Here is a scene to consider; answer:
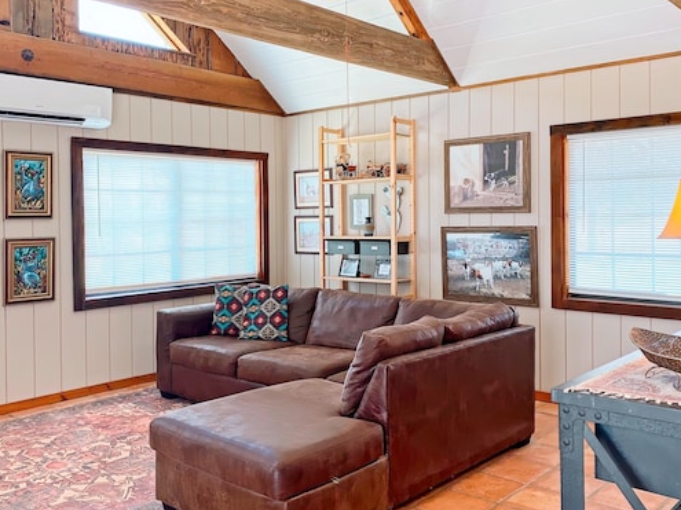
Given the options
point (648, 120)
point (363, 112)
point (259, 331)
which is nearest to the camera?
point (648, 120)

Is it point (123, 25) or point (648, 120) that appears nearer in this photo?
point (648, 120)

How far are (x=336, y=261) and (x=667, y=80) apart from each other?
324 cm

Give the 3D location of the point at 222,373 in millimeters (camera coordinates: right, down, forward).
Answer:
(-827, 826, 4644)

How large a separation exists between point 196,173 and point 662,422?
4.89 metres

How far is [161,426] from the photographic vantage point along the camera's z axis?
3034 mm

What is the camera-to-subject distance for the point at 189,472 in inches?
115

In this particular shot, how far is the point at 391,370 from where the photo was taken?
2.95 meters

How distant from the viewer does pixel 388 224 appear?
19.2 feet

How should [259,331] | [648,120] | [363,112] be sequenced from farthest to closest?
[363,112], [259,331], [648,120]

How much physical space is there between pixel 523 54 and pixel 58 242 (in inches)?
148

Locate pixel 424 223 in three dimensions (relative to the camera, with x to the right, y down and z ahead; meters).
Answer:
(0.72, -0.27, 5.57)

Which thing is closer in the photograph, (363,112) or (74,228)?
(74,228)

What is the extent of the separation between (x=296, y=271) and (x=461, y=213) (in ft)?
6.82

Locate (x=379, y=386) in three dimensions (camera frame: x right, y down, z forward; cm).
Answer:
(17, 59, 296)

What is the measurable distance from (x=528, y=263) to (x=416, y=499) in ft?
7.46

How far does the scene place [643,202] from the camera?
4.40 m

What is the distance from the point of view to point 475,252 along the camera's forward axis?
17.1ft

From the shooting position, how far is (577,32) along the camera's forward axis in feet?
14.1

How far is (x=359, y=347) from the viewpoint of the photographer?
3.06m

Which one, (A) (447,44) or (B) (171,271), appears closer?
(A) (447,44)

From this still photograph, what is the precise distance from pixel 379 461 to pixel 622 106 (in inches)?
119

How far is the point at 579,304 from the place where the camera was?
466 centimetres
